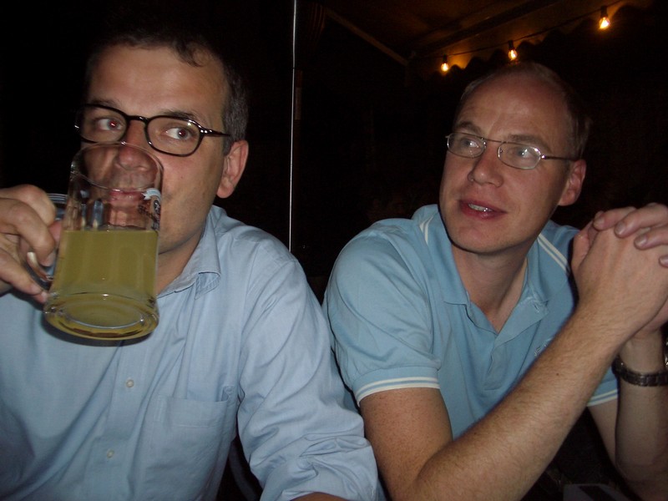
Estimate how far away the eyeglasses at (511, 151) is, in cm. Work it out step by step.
Edge pixels: (449, 134), (574, 161)
Physical size ≈ 16.1 cm
Size in pixels = √((574 - 449)² + (161 - 134)²) = 128 px
Focal length ≈ 670 px
Depth = focal length · physical size / size in pixels = 670 · 16.1 / 128 = 84.3 cm
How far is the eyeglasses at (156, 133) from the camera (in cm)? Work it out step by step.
Edge pixels: (77, 115), (228, 139)
Physical size ≈ 15.8 cm
Size in pixels = √((228 - 77)² + (139 - 115)²) = 153 px
Depth = focal length · physical size / size in pixels = 670 · 15.8 / 153 = 69.2 cm
